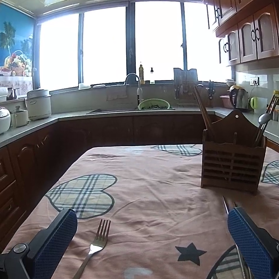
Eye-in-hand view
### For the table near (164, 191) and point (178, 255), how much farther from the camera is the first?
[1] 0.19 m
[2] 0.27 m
[1] 0.19 m

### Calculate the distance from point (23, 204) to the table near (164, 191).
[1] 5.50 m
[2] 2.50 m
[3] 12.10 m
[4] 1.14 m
[4] 1.14 m

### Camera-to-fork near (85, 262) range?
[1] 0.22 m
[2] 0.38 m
[1] 0.22 m

